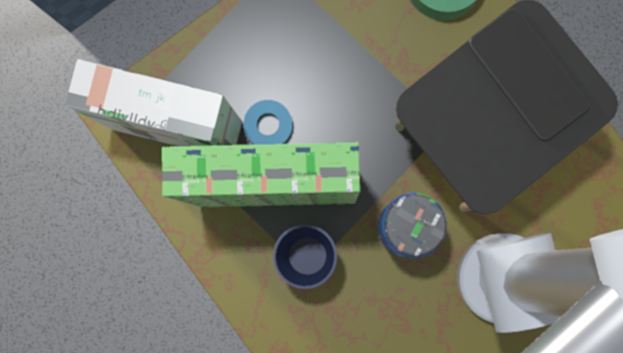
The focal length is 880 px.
<question>Quick one: depth of the box at x=262, y=174, in inches? Round it. Number only.</question>
<answer>39</answer>
<question>What is the depth value of the cup at x=305, y=256, in inches? Round it. Number only.</question>
<answer>50</answer>
<question>camera to the point at x=575, y=286 longer than camera to the jar at x=412, y=225? Yes or no?</question>
<answer>No</answer>
